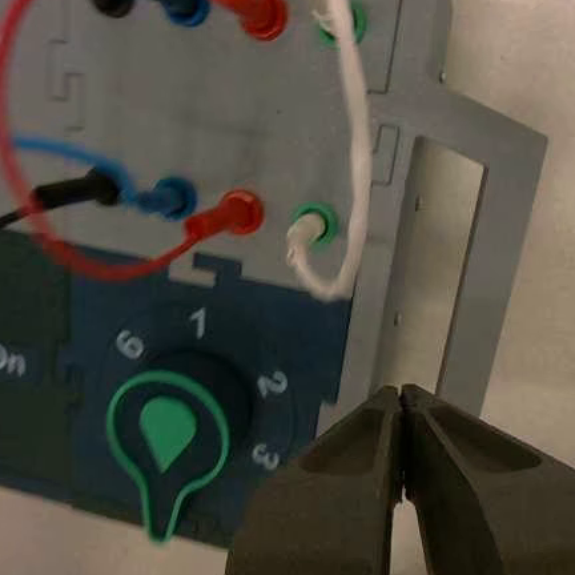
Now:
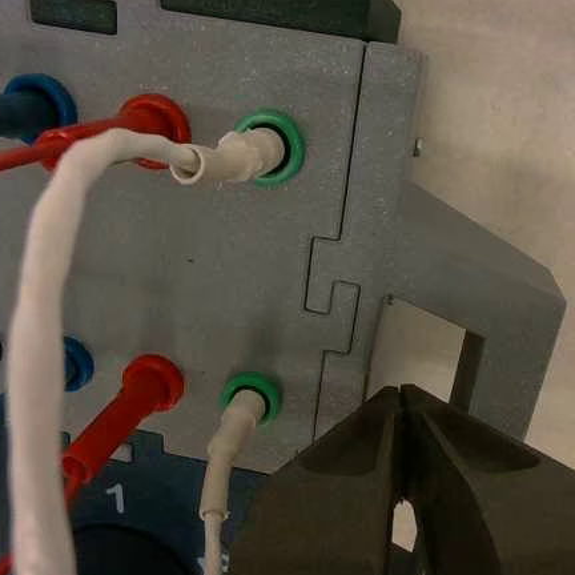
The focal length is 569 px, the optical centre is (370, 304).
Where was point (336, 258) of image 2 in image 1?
[383, 107]
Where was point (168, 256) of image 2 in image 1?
[261, 106]
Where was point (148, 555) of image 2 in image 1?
[219, 373]
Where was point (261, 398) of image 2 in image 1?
[322, 219]
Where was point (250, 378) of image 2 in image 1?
[315, 204]
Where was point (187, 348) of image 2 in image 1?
[267, 181]
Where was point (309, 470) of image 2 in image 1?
on the gripper
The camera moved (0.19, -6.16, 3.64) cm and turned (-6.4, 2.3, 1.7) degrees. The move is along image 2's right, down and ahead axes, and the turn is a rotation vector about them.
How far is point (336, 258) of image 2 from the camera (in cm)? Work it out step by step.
Same point in image 1: (383, 107)
Lens distortion: small
Corrected for the turn = (383, 107) rotated by (6.4, -2.3, -1.7) degrees = (353, 33)
Shift in y = 33 - 258 = -225 px
Pixels from centre = 33 - 304 = -271 px
Depth = (focal length * move down - pixels from centre * move ahead) / shift = (569 * (-6.16) - (-271) * 3.64) / (-225) = (-3505.04 - (-986.44)) / (-225) = -2518.6 / (-225) = 11.2 cm
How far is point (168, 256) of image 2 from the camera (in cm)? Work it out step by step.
Same point in image 1: (261, 106)
Lens distortion: small
Corrected for the turn = (261, 106) rotated by (6.4, -2.3, -1.7) degrees = (224, 33)
Shift in y = 33 - 256 = -223 px
Pixels from centre = 33 - 304 = -271 px
Depth = (focal length * move down - pixels from centre * move ahead) / shift = (569 * (-6.16) - (-271) * 3.64) / (-223) = (-3505.04 - (-986.44)) / (-223) = -2518.6 / (-223) = 11.3 cm
